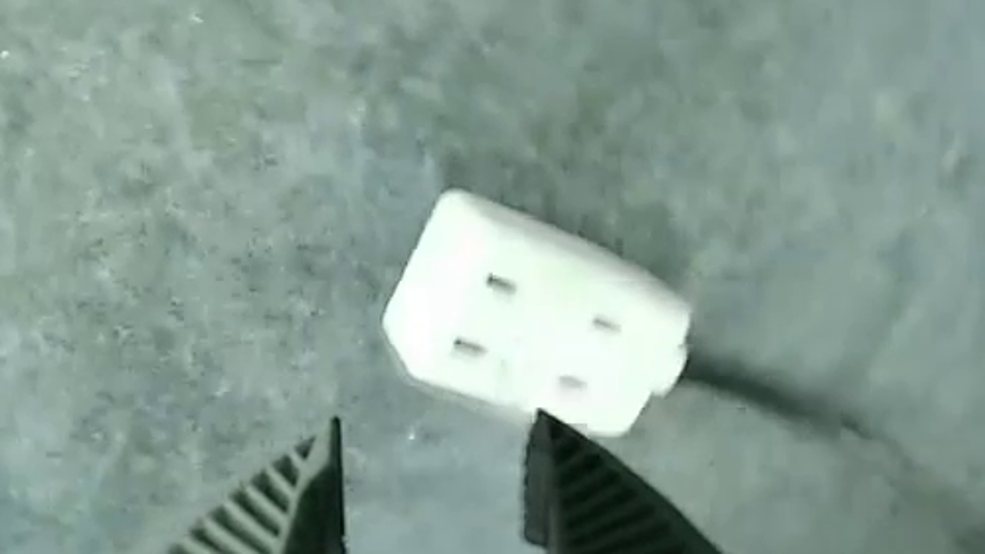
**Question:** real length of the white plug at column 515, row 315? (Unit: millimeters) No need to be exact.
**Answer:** 56 mm

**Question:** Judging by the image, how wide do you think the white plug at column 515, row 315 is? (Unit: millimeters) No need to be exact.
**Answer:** 36 mm

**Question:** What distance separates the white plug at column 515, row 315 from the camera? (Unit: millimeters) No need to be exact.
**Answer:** 165 mm

